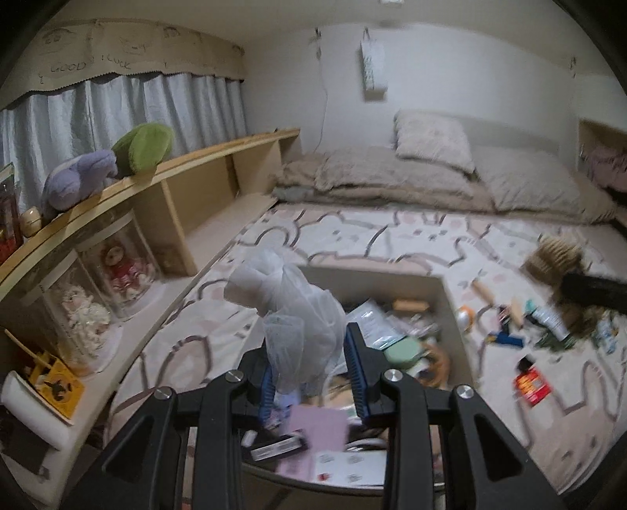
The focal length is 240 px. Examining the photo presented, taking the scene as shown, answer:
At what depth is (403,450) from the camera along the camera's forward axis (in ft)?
0.147

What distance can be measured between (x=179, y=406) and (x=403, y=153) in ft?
3.686

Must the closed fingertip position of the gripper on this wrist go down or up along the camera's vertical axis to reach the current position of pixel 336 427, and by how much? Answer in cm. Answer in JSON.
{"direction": "down", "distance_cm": 12.9}

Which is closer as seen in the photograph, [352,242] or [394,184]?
[352,242]

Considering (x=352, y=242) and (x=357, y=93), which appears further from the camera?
(x=357, y=93)

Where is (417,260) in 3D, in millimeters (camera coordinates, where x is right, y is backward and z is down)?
(283, -593, -23)

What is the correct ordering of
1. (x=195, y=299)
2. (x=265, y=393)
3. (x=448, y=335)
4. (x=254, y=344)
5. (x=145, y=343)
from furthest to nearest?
(x=195, y=299)
(x=145, y=343)
(x=448, y=335)
(x=254, y=344)
(x=265, y=393)

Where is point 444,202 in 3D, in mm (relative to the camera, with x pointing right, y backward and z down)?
(534, -828, -266)

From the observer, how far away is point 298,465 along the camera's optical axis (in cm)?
18.4

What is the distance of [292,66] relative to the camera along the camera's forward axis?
39.41 inches

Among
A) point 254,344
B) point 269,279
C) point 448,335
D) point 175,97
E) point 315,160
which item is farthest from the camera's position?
point 315,160

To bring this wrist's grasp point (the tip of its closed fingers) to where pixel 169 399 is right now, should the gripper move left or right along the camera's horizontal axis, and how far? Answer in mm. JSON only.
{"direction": "left", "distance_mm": 45}

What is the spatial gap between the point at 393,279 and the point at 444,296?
89 mm

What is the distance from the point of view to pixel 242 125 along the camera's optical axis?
46.78 inches

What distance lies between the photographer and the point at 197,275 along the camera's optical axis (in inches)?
21.60

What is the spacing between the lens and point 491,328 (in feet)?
1.182

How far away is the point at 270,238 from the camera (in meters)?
0.732

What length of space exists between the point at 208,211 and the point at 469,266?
38.11 inches

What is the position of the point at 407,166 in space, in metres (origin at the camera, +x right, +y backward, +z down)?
(0.408, -0.898, -0.433)

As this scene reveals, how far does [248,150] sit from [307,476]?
3.863 feet

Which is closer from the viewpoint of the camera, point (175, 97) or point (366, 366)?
point (366, 366)

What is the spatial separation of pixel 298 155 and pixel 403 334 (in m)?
1.284

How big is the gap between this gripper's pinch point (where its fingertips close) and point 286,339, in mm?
47

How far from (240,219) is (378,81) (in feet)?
3.155

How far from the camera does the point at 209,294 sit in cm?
50.0

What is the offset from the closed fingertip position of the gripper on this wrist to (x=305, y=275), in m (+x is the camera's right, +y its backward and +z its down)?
(-0.008, -0.271, -0.025)

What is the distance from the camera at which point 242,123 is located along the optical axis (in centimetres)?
118.7
